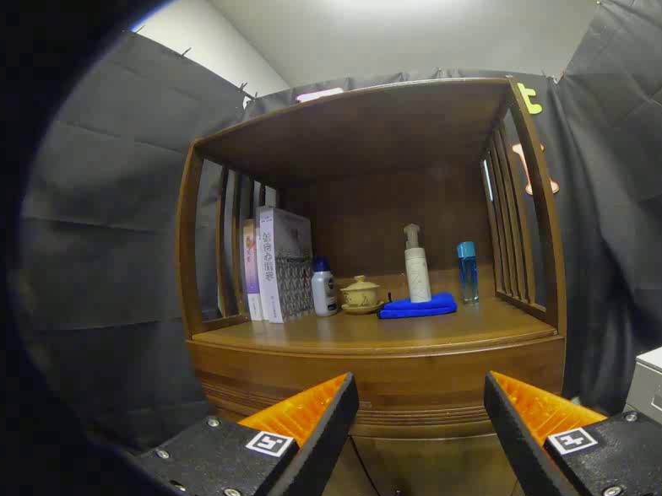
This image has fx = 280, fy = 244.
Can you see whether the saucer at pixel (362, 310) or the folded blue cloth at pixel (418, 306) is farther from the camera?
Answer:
Of the saucer at pixel (362, 310) and the folded blue cloth at pixel (418, 306), the more remote from the camera is the saucer.
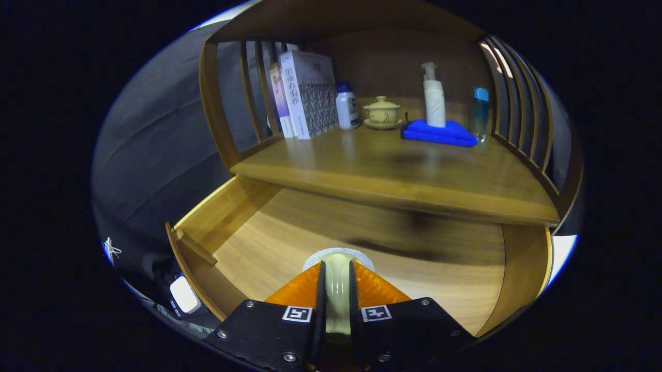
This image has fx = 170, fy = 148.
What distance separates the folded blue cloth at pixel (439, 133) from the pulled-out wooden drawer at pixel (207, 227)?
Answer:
The estimated distance from the pulled-out wooden drawer at pixel (207, 227) to the folded blue cloth at pixel (439, 133) is 46.4 cm.
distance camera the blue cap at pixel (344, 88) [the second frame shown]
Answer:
The camera's distance to the blue cap at pixel (344, 88) comes out to 30.6 cm.
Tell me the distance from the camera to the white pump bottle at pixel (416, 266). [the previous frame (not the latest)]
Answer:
The white pump bottle at pixel (416, 266) sits 54.4 cm from the camera.
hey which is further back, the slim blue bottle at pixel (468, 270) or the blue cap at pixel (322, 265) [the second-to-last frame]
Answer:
Between the blue cap at pixel (322, 265) and the slim blue bottle at pixel (468, 270), the one that lies farther from the camera is the blue cap.
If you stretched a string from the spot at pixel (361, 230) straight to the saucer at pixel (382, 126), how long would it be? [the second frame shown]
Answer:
The 3D distance between the spot at pixel (361, 230) and the saucer at pixel (382, 126) comes to 24.8 cm.
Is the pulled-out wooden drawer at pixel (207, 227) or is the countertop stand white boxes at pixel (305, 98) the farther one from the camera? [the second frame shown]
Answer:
Between the pulled-out wooden drawer at pixel (207, 227) and the countertop stand white boxes at pixel (305, 98), the object deeper in the scene is the countertop stand white boxes.
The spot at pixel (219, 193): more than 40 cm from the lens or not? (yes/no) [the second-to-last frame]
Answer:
yes
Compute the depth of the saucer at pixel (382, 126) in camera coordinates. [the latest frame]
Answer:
The distance between the lens and the saucer at pixel (382, 126) is 32.6 cm.
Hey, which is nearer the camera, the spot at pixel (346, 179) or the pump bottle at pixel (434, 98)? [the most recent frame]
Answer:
Between the spot at pixel (346, 179) and the pump bottle at pixel (434, 98), the one more in the foreground is the spot at pixel (346, 179).
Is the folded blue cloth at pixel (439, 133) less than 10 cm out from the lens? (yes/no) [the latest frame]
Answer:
no
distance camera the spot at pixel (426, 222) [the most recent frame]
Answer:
The camera is separated from the spot at pixel (426, 222) by 24.1 cm.
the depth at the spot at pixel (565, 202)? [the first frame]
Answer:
Measured from the camera, the spot at pixel (565, 202) is 86.7 cm away.
